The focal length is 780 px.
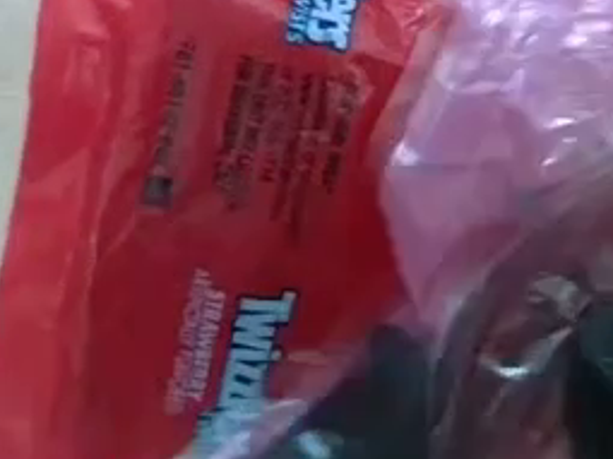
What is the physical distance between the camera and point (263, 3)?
0.096 metres

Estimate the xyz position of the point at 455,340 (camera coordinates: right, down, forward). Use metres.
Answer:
(0.019, 0.014, 0.096)

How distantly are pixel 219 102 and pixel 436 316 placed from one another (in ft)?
0.122

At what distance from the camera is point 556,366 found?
0.317 ft

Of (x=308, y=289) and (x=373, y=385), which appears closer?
(x=373, y=385)

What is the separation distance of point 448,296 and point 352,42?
0.033m

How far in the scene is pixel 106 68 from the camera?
0.330 feet

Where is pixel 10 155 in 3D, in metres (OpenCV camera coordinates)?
(-0.039, -0.010, 0.115)

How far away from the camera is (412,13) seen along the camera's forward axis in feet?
0.314

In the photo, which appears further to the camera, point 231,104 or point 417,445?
point 231,104

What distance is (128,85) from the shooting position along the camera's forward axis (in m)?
0.099

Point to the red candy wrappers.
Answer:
(253,258)

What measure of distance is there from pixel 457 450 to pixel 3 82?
78mm

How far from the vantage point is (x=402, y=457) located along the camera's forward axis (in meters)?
0.069

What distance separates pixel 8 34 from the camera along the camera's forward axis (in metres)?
0.112

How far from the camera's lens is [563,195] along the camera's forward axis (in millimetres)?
92
